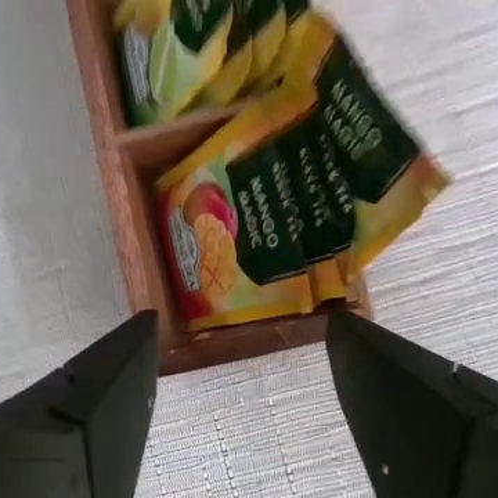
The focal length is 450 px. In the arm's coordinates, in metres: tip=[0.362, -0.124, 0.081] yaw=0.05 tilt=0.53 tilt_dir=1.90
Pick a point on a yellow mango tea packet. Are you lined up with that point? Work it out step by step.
Yellow mango tea packet: pixel (311, 181)
Where the gripper would land: (259, 324)
Gap right in the image: about 0.017 m
Gap up in the image: about 0.041 m
Image right, in the arm's axes = (cos(yaw), sin(yaw)) = (cos(0.05), sin(0.05)) = (0.999, 0.050)
Image up, in the arm's axes = (-sin(yaw), cos(yaw)) = (-0.050, 0.999)
Move = gap right * image right + gap up * image up = 0.017 * (0.999, 0.050) + 0.041 * (-0.050, 0.999) = (0.015, 0.042) m
Target = tip + move = (0.362, -0.124) + (0.015, 0.042) = (0.377, -0.082) m
Distance to move = sqrt(0.015^2 + 0.042^2) = 0.045 m
Lined up (within 0.02 m)? 0.045 >= 0.02, so no
